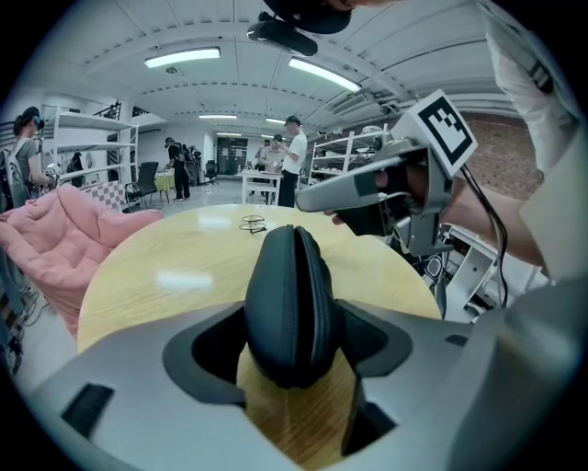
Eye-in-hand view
[request] At what distance from the camera does the surface at (390, 150) appear?
[reply] 11.6 cm
[request] Looking at this photo, would you say the surface at (174, 224) is nearer to the camera than the surface at (392, 272)?
[reply] no
[request] Of the two, the surface at (390, 264) and the surface at (210, 121), which one is farther back?
[reply] the surface at (210, 121)
[request] Tell me the distance between the camera and the surface at (318, 152).
[reply] 433.1 cm
[request] the depth at the surface at (198, 166)?
[reply] 481.1 cm
[request] The surface at (174, 224) is how far from the surface at (318, 152)?
[reply] 505.6 cm
